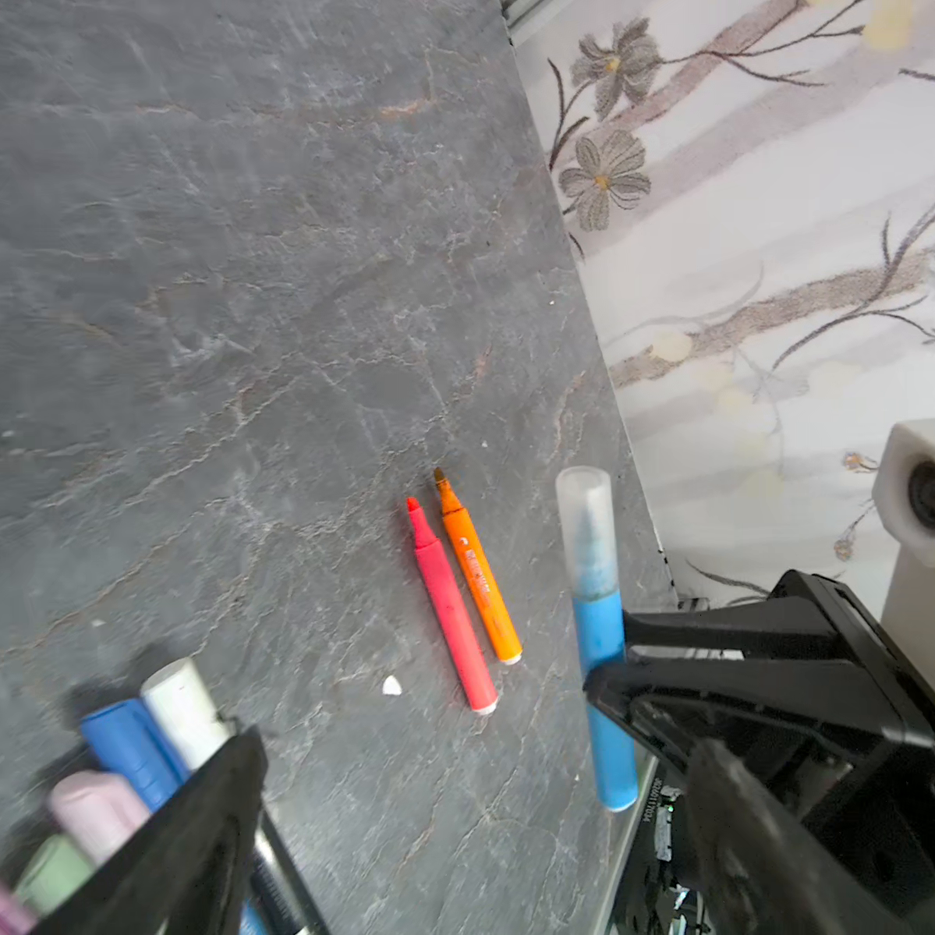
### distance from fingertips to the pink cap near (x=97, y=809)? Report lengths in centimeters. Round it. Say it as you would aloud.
thirteen centimetres

